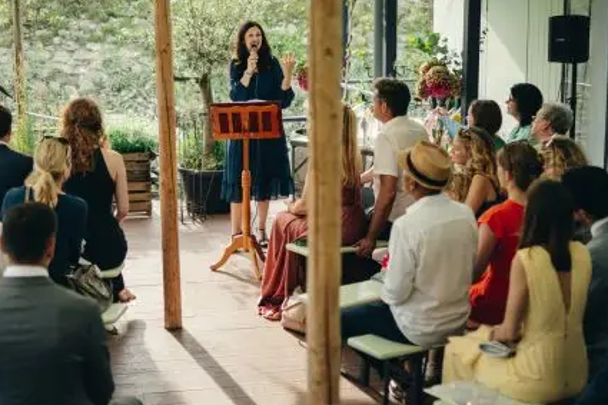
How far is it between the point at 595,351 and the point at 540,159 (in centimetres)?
115

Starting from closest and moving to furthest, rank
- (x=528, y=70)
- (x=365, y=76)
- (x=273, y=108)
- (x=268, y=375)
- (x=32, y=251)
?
(x=32, y=251) < (x=268, y=375) < (x=273, y=108) < (x=528, y=70) < (x=365, y=76)

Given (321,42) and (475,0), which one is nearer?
(321,42)

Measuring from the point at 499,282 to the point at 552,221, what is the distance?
1.04m

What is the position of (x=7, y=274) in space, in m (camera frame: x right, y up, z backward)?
(-0.96, -0.23, -3.22)

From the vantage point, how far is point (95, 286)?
526 centimetres

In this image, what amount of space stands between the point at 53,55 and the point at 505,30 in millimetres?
9647

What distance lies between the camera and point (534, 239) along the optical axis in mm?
4033

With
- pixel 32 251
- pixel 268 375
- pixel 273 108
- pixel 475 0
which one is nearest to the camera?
pixel 32 251

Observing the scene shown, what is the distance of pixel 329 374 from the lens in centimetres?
351

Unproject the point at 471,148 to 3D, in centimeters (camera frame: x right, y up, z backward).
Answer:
(93, 31, -567)

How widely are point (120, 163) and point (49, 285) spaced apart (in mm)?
2883

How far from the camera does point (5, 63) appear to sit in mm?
18036

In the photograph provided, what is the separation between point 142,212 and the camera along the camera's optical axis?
965 centimetres

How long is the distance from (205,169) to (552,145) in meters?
4.97

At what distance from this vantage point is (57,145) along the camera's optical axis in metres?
5.07

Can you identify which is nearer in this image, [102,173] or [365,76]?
[102,173]

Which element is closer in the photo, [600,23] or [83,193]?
[83,193]

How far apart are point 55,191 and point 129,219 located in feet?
15.3

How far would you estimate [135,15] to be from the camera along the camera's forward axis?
19.0 meters

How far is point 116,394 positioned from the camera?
5282mm

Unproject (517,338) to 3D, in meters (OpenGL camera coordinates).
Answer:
(0.85, -0.54, -4.11)

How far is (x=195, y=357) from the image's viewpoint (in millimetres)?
5958
